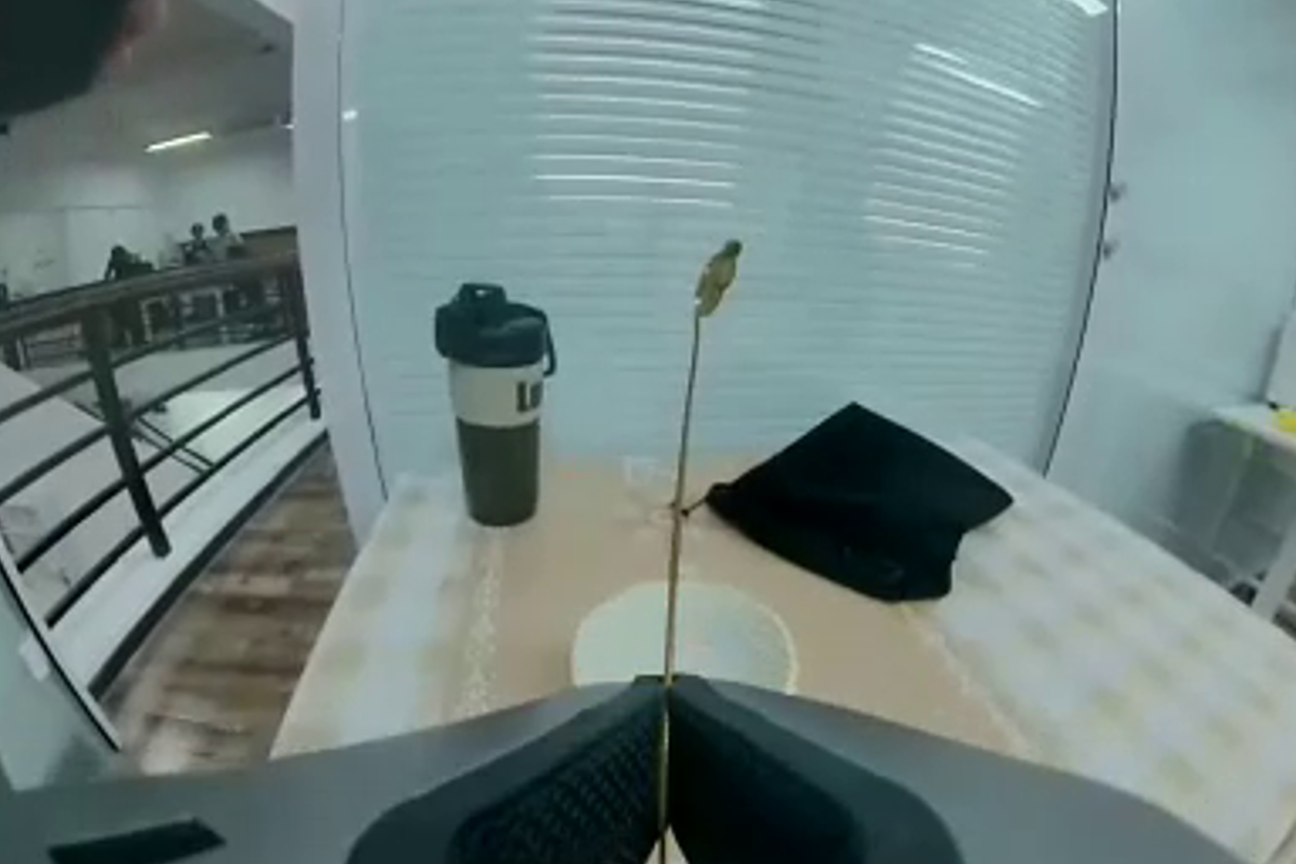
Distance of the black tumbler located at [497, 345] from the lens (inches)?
14.9 in
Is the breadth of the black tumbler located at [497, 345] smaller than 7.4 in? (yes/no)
yes
